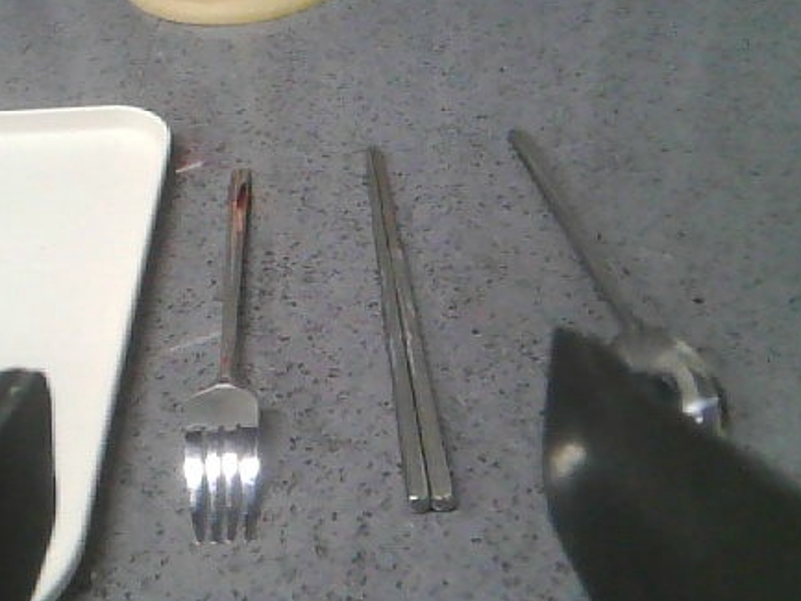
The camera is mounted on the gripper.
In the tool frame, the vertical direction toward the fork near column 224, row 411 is down.
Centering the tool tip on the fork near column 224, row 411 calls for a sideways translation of 0.024 m left.
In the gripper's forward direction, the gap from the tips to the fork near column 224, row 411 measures 0.154 m.
